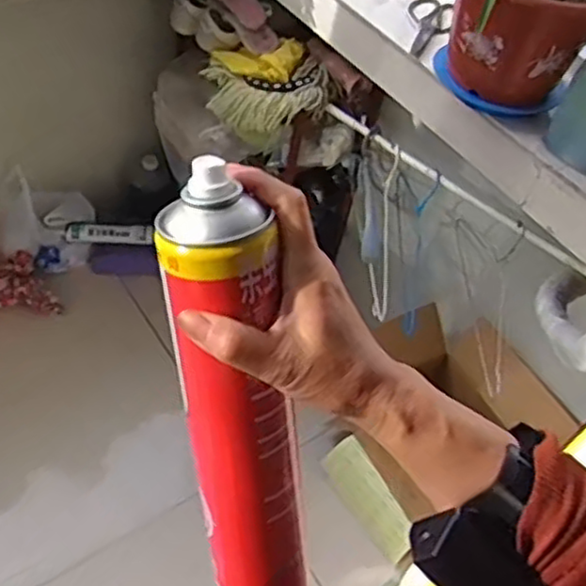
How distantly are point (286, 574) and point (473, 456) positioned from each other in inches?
6.37

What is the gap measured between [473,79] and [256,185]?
0.686 metres

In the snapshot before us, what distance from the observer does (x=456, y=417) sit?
406 millimetres

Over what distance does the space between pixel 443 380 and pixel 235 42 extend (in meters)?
0.820

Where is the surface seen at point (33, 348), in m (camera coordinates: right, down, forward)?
(-0.773, 0.162, 2.140)

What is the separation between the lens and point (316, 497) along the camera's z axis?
4.767ft

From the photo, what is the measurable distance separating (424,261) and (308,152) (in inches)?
12.77

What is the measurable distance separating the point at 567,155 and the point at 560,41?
144 millimetres

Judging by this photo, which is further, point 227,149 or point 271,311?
point 227,149

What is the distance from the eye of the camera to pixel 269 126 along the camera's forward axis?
133.0 cm

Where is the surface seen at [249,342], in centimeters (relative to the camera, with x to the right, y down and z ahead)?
(-2.2, 2.4, 36.0)

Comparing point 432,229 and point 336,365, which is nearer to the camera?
point 336,365

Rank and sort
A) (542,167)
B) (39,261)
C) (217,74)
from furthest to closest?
1. (39,261)
2. (217,74)
3. (542,167)

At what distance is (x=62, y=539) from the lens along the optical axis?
2273 mm

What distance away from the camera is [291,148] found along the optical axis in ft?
4.648

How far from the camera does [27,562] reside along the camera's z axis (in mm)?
2252

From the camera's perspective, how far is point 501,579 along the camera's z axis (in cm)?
38.7

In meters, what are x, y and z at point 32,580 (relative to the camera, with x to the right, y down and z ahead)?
(-0.795, 0.870, 2.263)

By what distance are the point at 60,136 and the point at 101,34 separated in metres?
0.343

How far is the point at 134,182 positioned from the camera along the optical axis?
170.4 cm

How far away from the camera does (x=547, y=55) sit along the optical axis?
2.883 ft

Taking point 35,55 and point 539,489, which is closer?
point 539,489

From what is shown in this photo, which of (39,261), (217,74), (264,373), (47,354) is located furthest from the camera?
(47,354)
